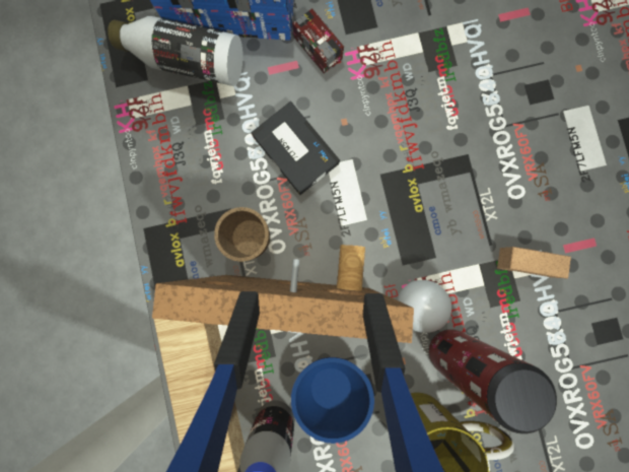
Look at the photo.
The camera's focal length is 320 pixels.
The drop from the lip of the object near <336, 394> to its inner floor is 0.031m.
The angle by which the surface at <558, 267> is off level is 0 deg.
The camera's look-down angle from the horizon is 85 deg.
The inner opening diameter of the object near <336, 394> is 0.078m.
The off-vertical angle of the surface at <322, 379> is 89 deg.
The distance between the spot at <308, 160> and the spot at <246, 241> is 0.121m.
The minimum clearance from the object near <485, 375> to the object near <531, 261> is 0.087m.
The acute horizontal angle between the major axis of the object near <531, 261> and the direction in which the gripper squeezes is 9 deg.
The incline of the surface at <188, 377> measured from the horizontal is 0 deg.
